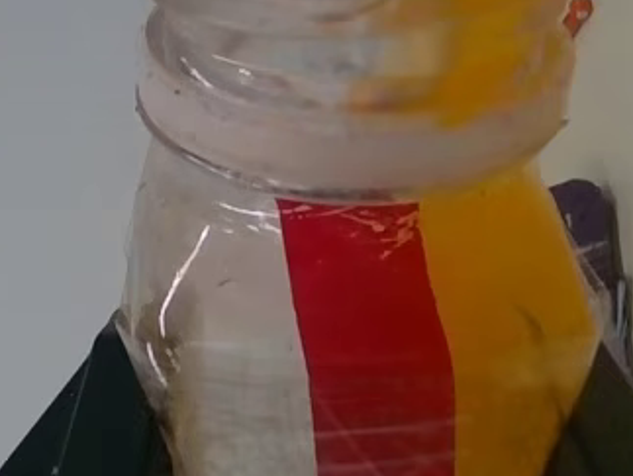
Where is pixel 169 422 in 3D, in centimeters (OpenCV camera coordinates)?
(-1.3, 1.6, 6.8)

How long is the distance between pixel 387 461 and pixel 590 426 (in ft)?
0.055

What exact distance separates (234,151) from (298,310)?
1.5 cm

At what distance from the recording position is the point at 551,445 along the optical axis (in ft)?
0.218

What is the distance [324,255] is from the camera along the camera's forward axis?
0.067 metres

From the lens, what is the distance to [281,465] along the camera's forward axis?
0.066 metres

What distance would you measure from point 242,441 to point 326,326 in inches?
0.50

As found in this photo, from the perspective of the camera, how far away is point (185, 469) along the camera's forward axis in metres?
0.069

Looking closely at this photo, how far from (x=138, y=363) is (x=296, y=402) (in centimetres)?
1.7

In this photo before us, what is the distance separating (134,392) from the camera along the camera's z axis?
0.069 m

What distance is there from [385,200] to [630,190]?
444 millimetres

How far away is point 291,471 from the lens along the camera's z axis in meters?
0.066

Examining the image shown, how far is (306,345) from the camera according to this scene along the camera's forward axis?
0.063 metres

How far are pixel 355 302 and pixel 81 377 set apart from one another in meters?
0.027

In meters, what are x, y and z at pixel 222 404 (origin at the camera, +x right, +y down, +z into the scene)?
(-0.008, 0.014, 0.065)

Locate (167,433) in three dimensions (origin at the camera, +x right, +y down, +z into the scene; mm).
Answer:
(-13, 18, 69)

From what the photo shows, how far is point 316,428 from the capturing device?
0.064 m

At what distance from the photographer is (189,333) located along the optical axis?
67mm
